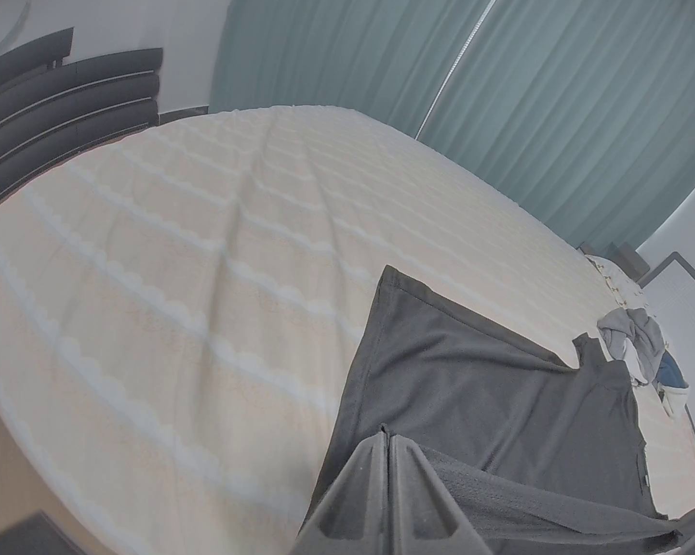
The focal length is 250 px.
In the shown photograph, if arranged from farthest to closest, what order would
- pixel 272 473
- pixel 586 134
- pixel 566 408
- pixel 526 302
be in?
pixel 586 134 → pixel 526 302 → pixel 566 408 → pixel 272 473

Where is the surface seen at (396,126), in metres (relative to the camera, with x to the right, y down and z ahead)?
(0.270, -0.926, 1.399)

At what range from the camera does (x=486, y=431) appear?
176mm

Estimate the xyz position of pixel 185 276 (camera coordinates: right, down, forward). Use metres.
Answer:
(-0.145, -0.005, 0.208)

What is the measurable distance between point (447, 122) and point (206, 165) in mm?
1407

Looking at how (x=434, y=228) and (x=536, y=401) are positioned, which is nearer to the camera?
(x=536, y=401)

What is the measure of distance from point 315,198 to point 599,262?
1544mm

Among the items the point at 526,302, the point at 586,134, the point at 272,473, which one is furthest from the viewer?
the point at 586,134

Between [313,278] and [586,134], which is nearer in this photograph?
[313,278]

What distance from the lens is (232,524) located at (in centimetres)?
9.7

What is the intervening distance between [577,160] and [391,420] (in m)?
1.766

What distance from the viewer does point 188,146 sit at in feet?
1.241

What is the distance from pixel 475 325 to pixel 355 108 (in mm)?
1612

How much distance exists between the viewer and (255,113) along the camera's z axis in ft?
1.976

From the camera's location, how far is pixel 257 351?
0.185 metres

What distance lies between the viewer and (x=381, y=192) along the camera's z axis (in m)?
0.472

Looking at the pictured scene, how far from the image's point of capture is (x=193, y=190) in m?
0.302

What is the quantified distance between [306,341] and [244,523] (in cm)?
13.9

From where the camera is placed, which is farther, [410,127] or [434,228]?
[410,127]

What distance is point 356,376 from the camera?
18.9cm

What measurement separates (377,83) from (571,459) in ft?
5.835

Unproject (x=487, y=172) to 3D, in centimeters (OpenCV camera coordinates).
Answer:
(82.1, -66.5, 132.7)

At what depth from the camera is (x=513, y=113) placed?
109.2 centimetres
